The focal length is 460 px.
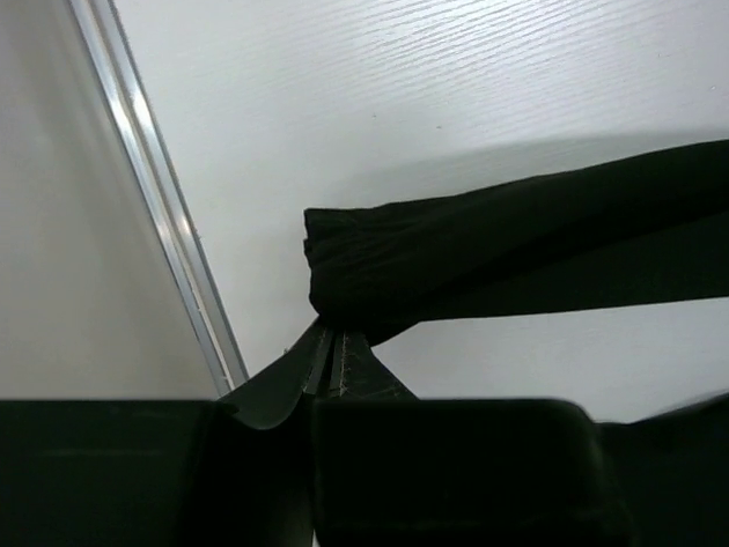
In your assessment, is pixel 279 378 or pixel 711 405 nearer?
pixel 279 378

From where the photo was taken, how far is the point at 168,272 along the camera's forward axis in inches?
14.42

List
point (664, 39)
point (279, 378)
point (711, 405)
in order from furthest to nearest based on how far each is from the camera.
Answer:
point (711, 405)
point (664, 39)
point (279, 378)

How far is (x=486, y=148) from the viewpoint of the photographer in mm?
290

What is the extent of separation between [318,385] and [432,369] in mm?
271

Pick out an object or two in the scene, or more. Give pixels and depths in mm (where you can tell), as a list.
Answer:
- bench (455, 75): 279 mm
- metal rail (166, 214): 347 mm
- trousers (478, 249)

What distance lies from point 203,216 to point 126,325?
100 millimetres

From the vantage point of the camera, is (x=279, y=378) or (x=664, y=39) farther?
(x=664, y=39)

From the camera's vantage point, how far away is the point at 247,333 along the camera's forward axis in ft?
1.191

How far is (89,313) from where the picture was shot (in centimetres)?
30.7

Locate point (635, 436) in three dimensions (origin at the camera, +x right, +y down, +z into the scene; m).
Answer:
(0.199, 0.120, 0.334)

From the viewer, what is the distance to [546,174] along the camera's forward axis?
0.947 ft

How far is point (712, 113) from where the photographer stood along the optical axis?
0.266 metres

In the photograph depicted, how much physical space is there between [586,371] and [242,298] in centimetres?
26.1

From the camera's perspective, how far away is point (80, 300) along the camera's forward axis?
0.301m

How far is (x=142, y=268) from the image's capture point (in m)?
0.357

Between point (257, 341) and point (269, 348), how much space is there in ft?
0.036

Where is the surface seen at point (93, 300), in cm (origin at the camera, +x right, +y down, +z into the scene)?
(-19.0, 1.9, 31.1)
